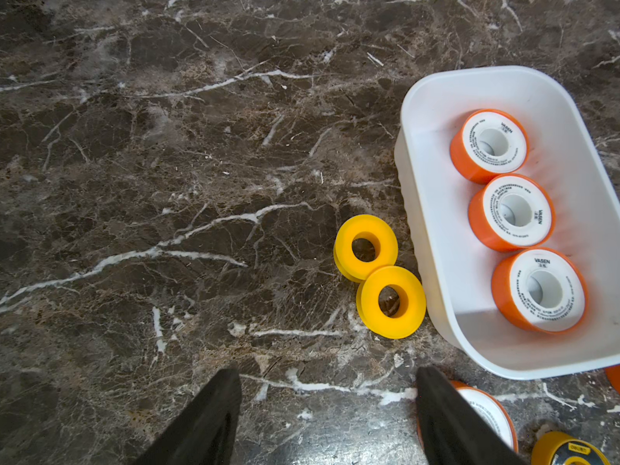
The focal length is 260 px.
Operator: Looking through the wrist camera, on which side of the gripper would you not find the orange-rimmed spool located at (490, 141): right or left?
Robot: left
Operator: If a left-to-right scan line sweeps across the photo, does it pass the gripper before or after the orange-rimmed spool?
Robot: before
